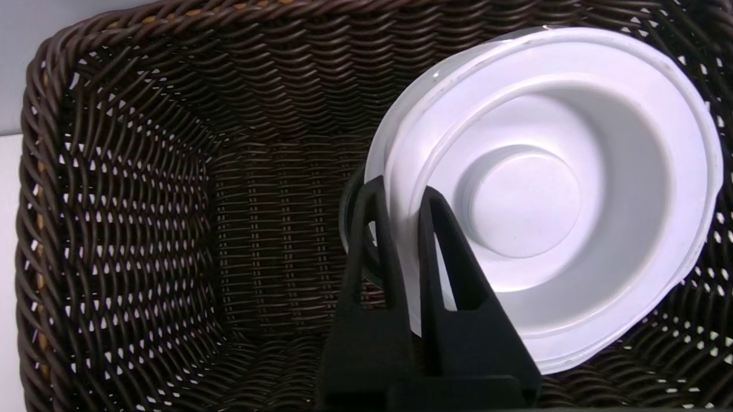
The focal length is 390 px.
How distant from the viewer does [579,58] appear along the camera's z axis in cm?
12.3

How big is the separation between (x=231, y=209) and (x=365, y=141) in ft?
0.315

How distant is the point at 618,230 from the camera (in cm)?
14.4

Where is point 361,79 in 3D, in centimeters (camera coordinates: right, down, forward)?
(-0.3, -6.8, 20.7)

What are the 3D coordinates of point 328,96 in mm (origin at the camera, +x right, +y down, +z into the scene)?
(-21, -62, 218)

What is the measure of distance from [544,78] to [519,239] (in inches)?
2.25

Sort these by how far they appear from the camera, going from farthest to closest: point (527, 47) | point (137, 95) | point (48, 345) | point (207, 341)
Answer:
point (207, 341) → point (137, 95) → point (48, 345) → point (527, 47)

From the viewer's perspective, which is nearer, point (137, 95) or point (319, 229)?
point (137, 95)

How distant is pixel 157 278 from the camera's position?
0.200 metres

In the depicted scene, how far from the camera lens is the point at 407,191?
0.420ft

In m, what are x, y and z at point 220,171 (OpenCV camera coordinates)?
(-0.094, -0.022, 0.249)

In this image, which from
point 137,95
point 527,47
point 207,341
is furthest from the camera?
point 207,341

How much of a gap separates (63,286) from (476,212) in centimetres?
16.8

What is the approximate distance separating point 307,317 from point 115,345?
0.322ft

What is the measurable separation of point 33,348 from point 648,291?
9.07 inches

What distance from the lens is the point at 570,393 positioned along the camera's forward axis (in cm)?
16.4

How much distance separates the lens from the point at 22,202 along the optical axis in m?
0.155

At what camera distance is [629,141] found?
0.447 ft

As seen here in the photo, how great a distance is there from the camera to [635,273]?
0.446ft

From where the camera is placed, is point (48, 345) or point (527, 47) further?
point (48, 345)

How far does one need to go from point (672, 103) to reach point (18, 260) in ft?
0.813

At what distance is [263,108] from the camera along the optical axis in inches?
8.78

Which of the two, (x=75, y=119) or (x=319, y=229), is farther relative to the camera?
(x=319, y=229)
